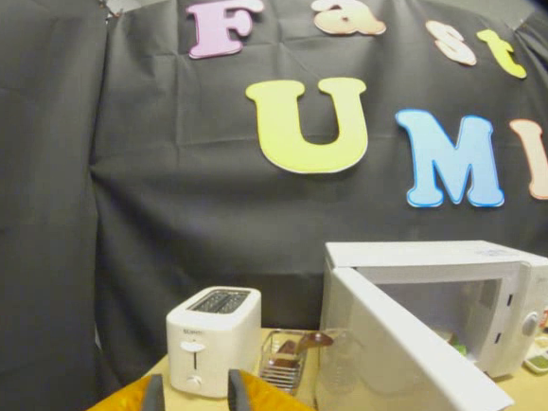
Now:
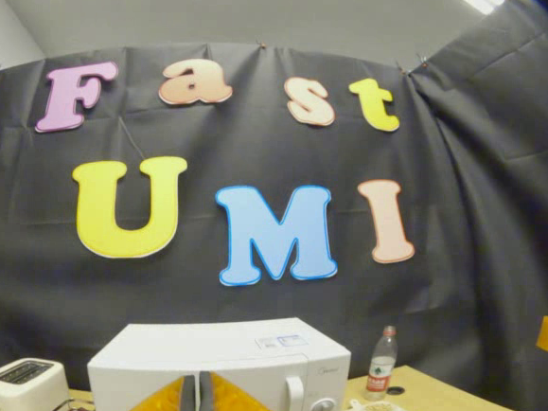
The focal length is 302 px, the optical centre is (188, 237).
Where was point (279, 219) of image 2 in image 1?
[454, 144]
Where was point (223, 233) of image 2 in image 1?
[407, 153]
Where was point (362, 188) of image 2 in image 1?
[514, 125]
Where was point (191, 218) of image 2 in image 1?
[374, 137]
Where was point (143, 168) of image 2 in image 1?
[321, 86]
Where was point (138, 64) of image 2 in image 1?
[280, 0]
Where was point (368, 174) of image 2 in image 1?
[515, 114]
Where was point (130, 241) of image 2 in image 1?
[320, 156]
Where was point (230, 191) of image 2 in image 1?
[408, 114]
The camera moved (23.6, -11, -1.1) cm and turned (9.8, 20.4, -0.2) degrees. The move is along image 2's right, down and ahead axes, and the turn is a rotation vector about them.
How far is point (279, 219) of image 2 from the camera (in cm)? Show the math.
Same point in image 1: (454, 144)
Lens distortion: too large to triangulate
Depth ≈ 85.9 cm
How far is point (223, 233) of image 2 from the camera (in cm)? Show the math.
Same point in image 1: (407, 153)
Lens distortion: too large to triangulate
Depth ≈ 84.3 cm
